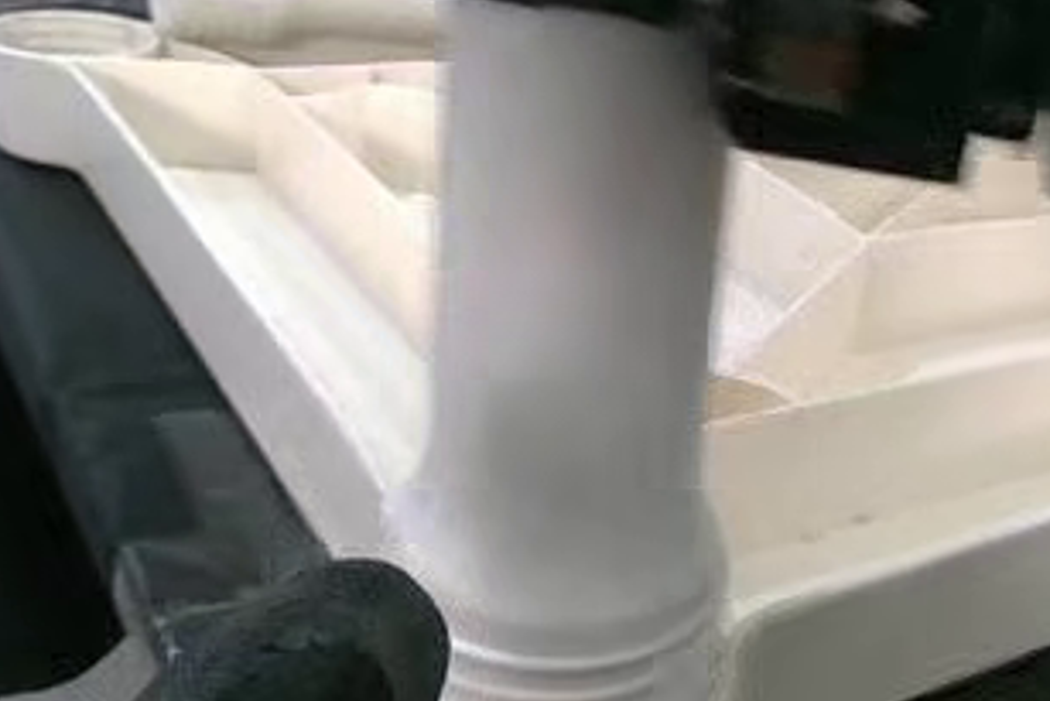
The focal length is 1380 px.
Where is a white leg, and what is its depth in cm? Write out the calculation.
Pixel: (552, 521)
Edge pixels: (422, 470), (699, 470)
Size in the image = 699 - 422 = 277 px
Real size ≈ 3.8 cm
Depth = focal length * real size / size in the image = 1380 * 3.8 / 277 = 18.9 cm
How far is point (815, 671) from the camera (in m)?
0.243
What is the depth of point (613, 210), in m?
0.157
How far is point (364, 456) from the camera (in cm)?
25.8
